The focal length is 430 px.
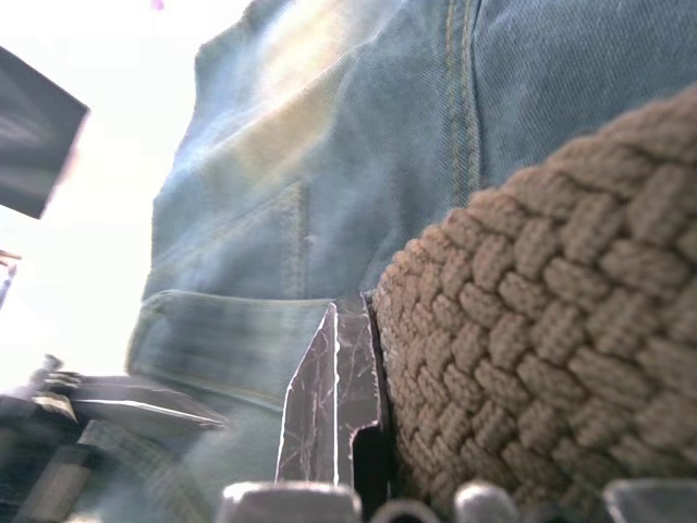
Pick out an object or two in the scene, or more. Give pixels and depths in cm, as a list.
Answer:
- braided belt (543, 360): 4.6 cm

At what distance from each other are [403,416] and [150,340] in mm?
188

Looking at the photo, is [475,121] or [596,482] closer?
[596,482]

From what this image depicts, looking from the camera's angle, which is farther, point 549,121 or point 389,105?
point 389,105

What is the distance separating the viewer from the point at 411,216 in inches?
5.03

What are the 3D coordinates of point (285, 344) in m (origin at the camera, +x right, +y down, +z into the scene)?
(-0.022, 0.030, 0.149)

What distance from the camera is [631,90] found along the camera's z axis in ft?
0.308

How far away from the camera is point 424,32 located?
14.2 centimetres

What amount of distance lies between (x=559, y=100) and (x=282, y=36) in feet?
0.687

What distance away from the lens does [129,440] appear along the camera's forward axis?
0.167 meters

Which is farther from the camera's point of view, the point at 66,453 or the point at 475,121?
the point at 66,453

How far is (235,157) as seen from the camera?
0.692ft

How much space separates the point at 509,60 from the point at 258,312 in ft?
0.386

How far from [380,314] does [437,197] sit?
5.9cm

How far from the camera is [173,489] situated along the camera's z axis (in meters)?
0.172

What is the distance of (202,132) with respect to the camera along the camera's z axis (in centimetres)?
29.6

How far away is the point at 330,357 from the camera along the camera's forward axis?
66 mm

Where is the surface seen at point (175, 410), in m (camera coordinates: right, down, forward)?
(-0.068, 0.059, 0.166)
